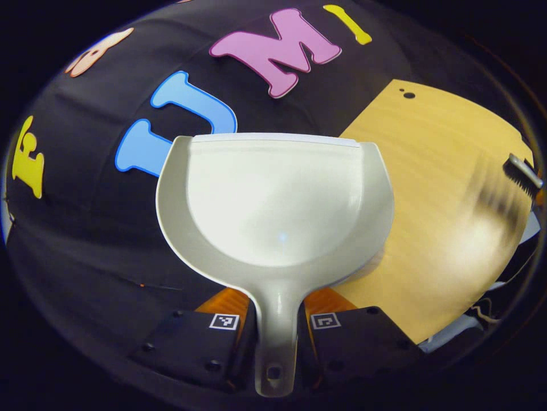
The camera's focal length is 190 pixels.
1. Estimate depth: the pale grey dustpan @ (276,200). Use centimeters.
15.2 centimetres
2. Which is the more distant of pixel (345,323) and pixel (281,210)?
Pixel (281,210)
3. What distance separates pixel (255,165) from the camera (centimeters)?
15.4 centimetres
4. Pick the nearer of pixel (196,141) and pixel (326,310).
Pixel (326,310)
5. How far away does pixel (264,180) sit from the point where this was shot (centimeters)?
15.4 centimetres
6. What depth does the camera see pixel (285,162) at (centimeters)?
15.5 centimetres
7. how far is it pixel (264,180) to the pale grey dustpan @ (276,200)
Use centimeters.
2.2 centimetres
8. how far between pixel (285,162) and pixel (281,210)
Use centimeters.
4.8 centimetres
